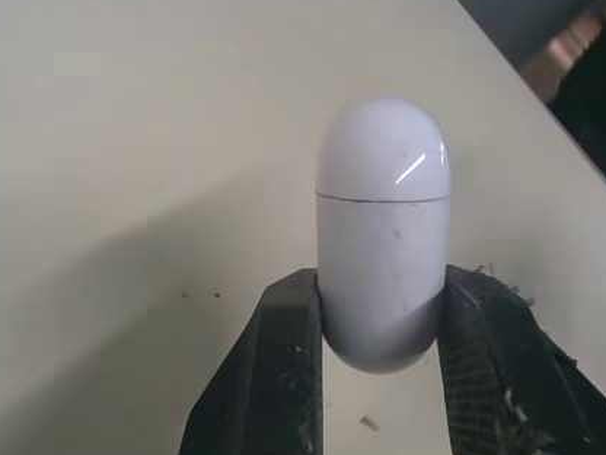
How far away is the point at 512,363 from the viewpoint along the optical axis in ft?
0.22

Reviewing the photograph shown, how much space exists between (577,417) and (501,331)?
0.044 feet

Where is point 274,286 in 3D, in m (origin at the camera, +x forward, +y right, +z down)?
(0.086, -0.004, 0.009)

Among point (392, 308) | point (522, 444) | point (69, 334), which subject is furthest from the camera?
point (69, 334)

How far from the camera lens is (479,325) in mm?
72

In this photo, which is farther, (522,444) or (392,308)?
(392,308)

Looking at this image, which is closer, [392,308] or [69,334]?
[392,308]

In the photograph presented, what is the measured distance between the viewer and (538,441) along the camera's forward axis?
58 millimetres

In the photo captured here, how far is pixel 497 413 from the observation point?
0.210ft

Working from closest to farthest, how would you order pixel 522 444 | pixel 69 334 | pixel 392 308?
pixel 522 444
pixel 392 308
pixel 69 334

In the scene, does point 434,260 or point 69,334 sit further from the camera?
point 69,334

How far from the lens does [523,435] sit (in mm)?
59

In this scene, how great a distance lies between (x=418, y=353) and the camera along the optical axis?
8.6 cm

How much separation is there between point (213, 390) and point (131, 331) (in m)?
0.07

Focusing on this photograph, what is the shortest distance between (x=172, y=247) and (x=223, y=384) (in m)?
0.09

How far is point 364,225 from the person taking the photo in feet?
0.26

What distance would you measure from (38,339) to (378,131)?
0.08 m

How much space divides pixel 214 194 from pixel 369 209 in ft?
0.33

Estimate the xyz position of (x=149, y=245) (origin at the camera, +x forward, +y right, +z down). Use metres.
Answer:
(0.148, -0.039, 0.005)

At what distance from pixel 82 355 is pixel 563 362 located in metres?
0.09

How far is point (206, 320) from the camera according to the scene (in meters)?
0.14

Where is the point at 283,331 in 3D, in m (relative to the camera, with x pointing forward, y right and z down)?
(0.073, -0.002, 0.013)

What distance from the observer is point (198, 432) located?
0.06 meters
